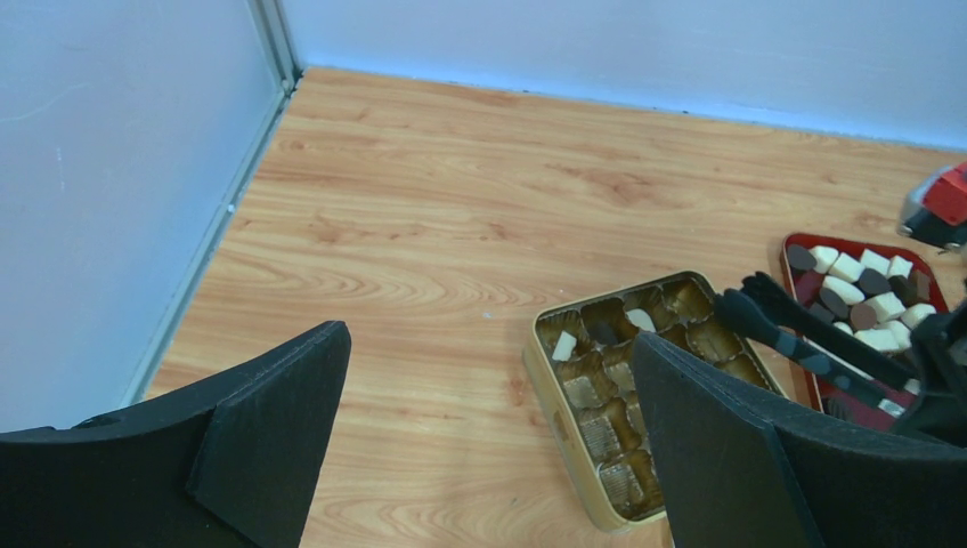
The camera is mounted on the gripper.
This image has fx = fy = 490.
Distance from the end of the fingers to the tin seen at x=547, y=394, please.
28.7 centimeters.
